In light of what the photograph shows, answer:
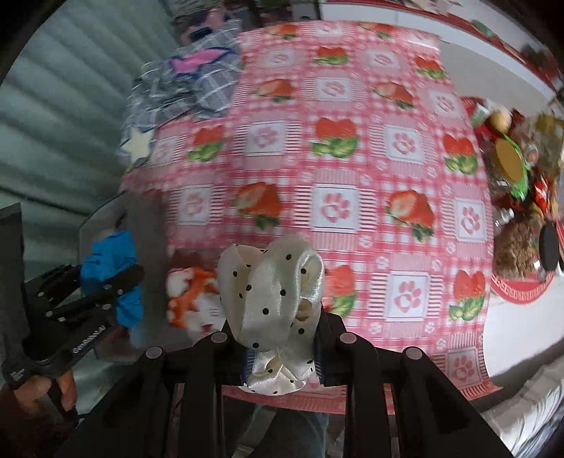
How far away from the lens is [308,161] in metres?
0.33

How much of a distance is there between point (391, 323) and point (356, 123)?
1.096 ft

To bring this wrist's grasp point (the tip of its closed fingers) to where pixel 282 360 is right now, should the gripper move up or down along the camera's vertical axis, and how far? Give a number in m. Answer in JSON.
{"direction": "down", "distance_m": 0.019}

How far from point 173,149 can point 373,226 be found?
41.9 centimetres

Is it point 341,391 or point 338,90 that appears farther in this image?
point 338,90

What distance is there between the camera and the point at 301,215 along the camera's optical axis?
0.32 m

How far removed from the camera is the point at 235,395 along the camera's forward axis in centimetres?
27.0

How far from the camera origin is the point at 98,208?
0.30 meters

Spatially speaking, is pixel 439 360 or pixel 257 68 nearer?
pixel 439 360

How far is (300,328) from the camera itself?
0.09 metres

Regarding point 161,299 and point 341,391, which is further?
point 161,299

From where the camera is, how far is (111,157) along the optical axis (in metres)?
0.68

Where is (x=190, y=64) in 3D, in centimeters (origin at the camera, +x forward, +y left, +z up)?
(33.7, 21.3, 39.9)

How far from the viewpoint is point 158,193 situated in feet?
1.26

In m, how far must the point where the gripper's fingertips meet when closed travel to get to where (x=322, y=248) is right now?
0.19

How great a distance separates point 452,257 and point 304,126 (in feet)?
1.09

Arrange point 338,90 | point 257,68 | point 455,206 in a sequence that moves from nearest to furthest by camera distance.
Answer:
point 455,206 < point 338,90 < point 257,68

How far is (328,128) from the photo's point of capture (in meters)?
0.33

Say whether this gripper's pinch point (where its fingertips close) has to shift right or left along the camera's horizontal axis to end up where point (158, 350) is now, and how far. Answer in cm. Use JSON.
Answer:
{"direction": "left", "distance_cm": 4.9}

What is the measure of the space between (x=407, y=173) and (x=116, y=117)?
1.12 metres

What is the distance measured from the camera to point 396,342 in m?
0.27

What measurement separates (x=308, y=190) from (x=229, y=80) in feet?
0.98

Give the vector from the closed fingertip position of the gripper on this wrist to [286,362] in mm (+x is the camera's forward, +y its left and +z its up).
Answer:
(-41, 0, -19)

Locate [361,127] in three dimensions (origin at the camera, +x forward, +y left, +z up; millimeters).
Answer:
(323, -134, 197)

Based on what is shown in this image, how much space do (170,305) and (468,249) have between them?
47.6 cm

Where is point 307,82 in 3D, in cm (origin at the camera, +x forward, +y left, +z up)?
(35.6, -4.7, 32.1)

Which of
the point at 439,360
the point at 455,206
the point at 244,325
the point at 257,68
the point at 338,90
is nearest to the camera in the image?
the point at 244,325
